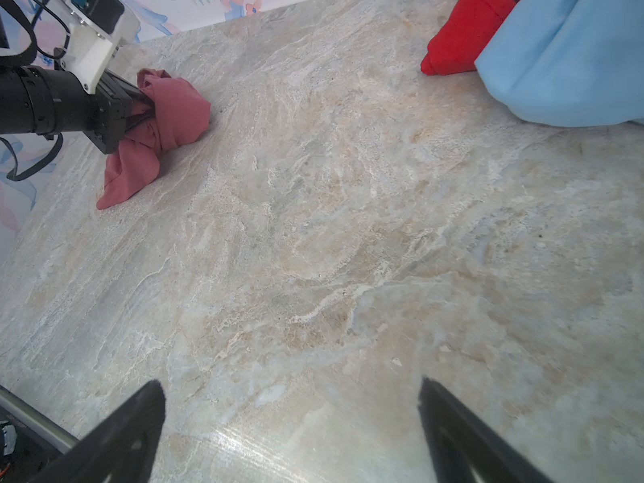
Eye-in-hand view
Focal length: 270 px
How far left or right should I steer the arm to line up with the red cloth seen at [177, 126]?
Left: 17.8 centimetres.

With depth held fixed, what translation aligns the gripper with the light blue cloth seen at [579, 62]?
Right: 23.8 centimetres, then up: 10.9 centimetres.

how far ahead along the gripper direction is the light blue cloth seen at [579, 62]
19.8 centimetres.

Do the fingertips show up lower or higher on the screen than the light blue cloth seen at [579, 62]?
Lower.

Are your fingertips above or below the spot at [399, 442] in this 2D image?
Above.

